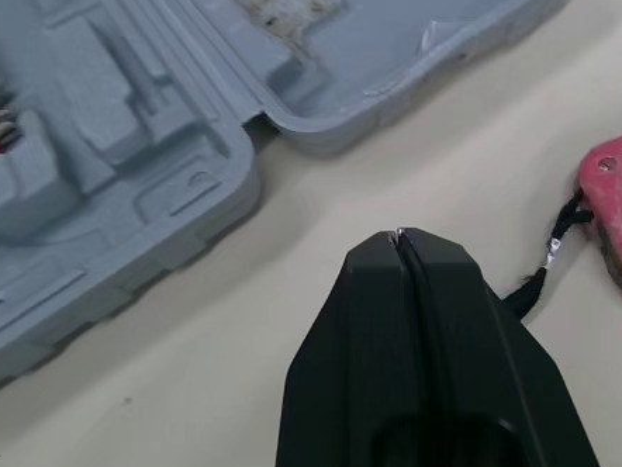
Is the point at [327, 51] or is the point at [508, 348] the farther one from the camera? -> The point at [327, 51] is the more distant one.
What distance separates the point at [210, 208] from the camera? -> 15.1 centimeters, roughly.
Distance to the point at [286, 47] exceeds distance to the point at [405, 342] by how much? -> 11.3 centimeters farther.
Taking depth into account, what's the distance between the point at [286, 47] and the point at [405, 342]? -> Looks like 13.6 centimeters.
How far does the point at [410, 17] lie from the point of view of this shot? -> The depth is 19.0 centimeters.
